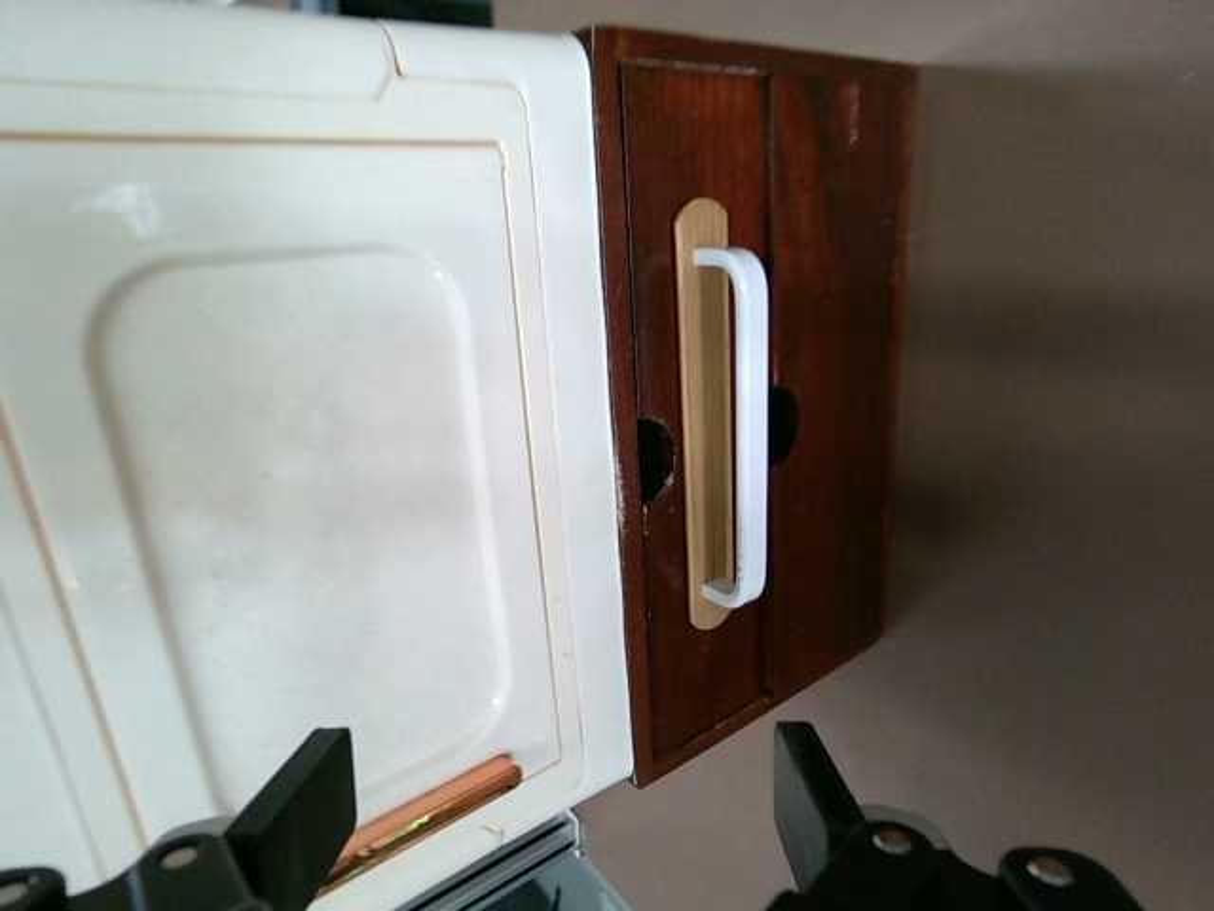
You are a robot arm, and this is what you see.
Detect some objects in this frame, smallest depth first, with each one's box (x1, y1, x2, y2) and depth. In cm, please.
1. white plastic cabinet: [0, 0, 632, 909]; 24.2 cm
2. dark wooden drawer box: [584, 28, 914, 784]; 33.7 cm

